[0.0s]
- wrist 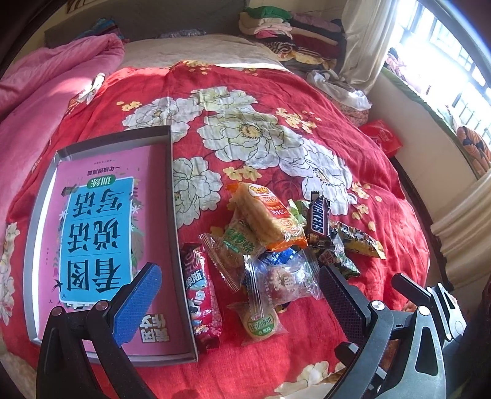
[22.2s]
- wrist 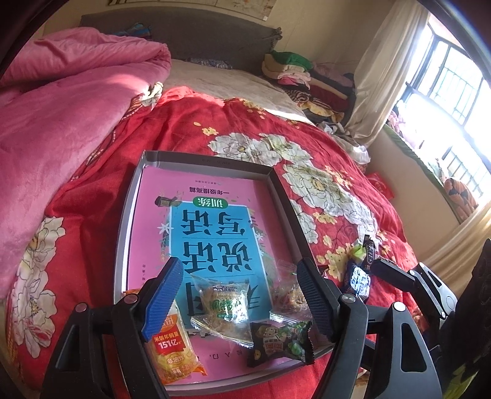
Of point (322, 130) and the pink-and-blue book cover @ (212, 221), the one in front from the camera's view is the pink-and-blue book cover @ (212, 221).
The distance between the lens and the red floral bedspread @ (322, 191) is 395 mm.
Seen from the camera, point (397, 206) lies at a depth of 1291 mm.
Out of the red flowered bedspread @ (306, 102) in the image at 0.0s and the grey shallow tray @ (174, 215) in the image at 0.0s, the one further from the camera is the red flowered bedspread.
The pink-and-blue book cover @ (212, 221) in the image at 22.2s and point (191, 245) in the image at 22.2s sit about 47 mm from each other.
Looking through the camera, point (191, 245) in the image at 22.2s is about 218 mm away.
